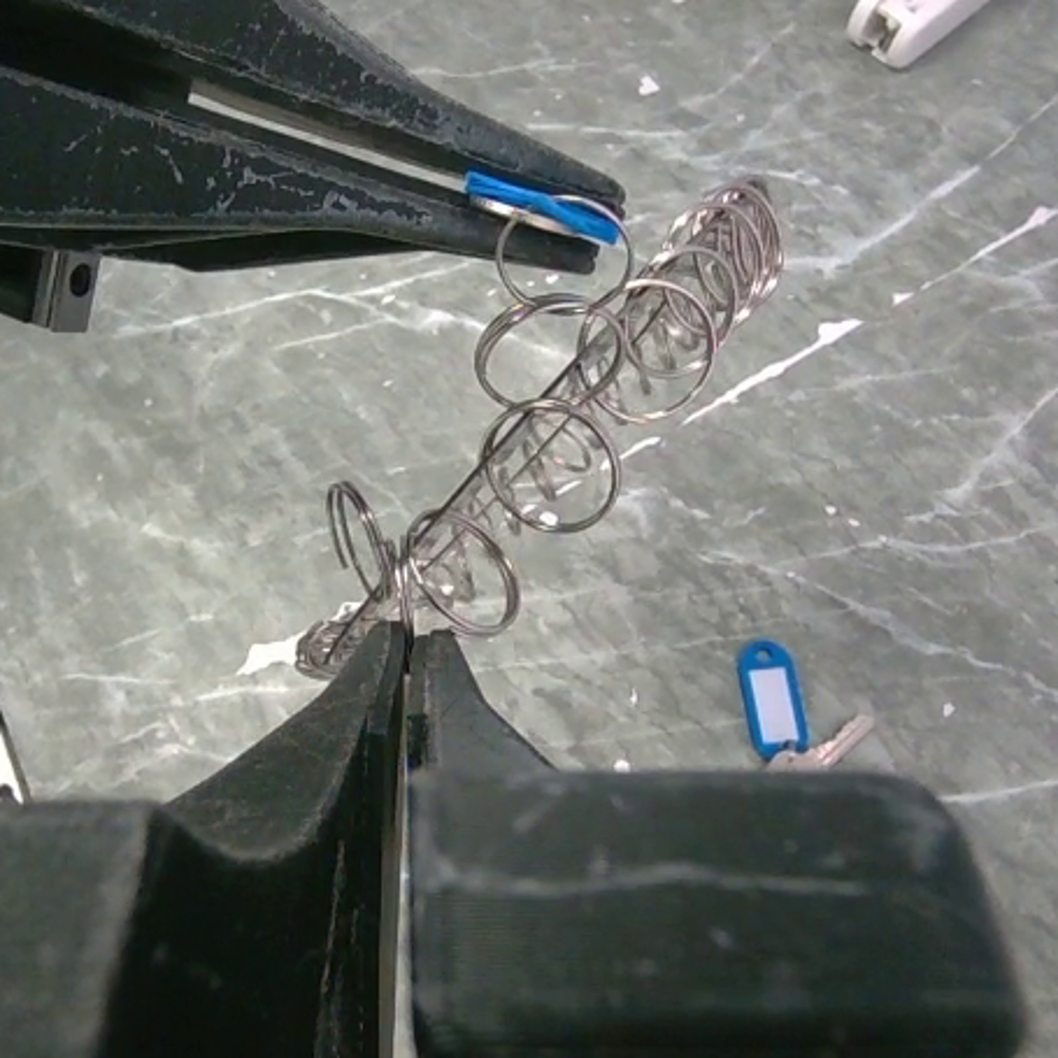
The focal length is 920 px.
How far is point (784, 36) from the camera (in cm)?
49.8
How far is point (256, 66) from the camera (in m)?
0.109
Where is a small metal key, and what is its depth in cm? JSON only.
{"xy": [854, 726], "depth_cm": 36.1}
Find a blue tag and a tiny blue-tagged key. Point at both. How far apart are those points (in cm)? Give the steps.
Blue tag: pixel (580, 219), depth ≈ 13.0 cm
Tiny blue-tagged key: pixel (766, 668), depth ≈ 37.2 cm
Difference across the image ≈ 14.9 cm
Depth difference = 37.2 - 13.0 = 24.2 cm
Distance = √(difference across the image² + depth difference²) = √(14.9² + 24.2²) = 28.4 cm
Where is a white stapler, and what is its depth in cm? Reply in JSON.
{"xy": [901, 17], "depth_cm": 45.8}
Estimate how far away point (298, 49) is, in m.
0.111
